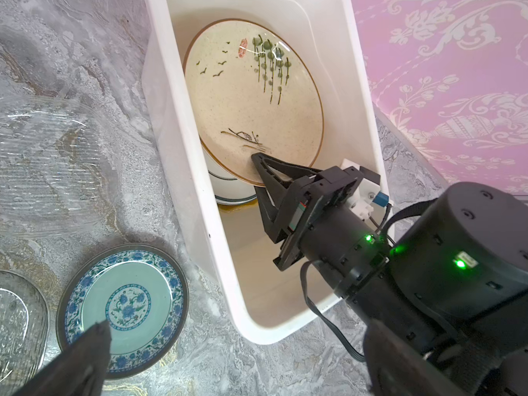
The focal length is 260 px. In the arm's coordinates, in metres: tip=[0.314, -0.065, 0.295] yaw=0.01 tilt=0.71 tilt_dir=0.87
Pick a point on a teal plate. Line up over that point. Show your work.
Teal plate: at (125, 308)
Where the gripper would land: (126, 238)
Offset right in the image ~ 0.000 m
Offset up in the image ~ -0.082 m
Image right, in the arm's axes = (cos(yaw), sin(yaw)) = (cos(0.01), sin(0.01)) = (1.000, 0.010)
Image up, in the arm's axes = (-sin(yaw), cos(yaw)) = (-0.010, 1.000)
Move = offset right * image right + offset up * image up = 0.000 * (1.000, 0.010) + (-0.082) * (-0.010, 1.000) = (0.001, -0.082) m
New position = tip + move = (0.314, -0.065) + (0.001, -0.082) = (0.315, -0.147) m
Distance to move = sqrt(0.001**2 + (-0.082)**2) = 0.082 m
Already lined up (within 0.02 m)? 0.082 >= 0.02, so no
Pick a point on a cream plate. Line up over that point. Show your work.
Cream plate: at (250, 98)
Where the gripper would land: (126, 238)
Offset right in the image ~ 0.120 m
Offset up in the image ~ 0.159 m
Image right, in the arm's axes = (cos(yaw), sin(yaw)) = (cos(0.01), sin(0.01)) = (1.000, 0.010)
Image up, in the arm's axes = (-sin(yaw), cos(yaw)) = (-0.010, 1.000)
Move = offset right * image right + offset up * image up = 0.120 * (1.000, 0.010) + 0.159 * (-0.010, 1.000) = (0.118, 0.160) m
New position = tip + move = (0.314, -0.065) + (0.118, 0.160) = (0.432, 0.095) m
Distance to move = sqrt(0.118**2 + 0.160**2) = 0.199 m
Already lined up (within 0.02 m)? 0.199 >= 0.02, so no
